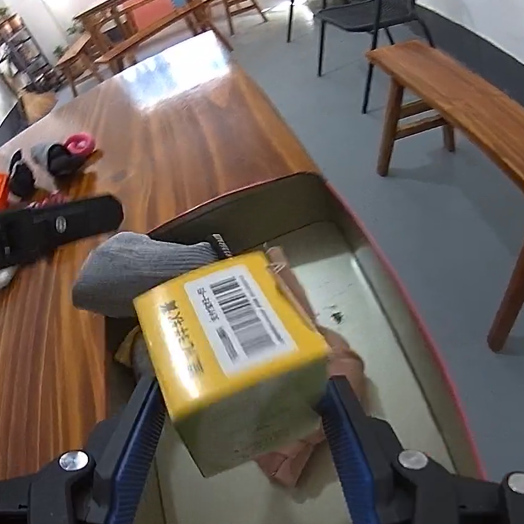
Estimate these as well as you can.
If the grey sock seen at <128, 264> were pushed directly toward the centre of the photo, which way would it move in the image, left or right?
Right.

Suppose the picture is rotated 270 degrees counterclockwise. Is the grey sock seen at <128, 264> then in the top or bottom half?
Top.

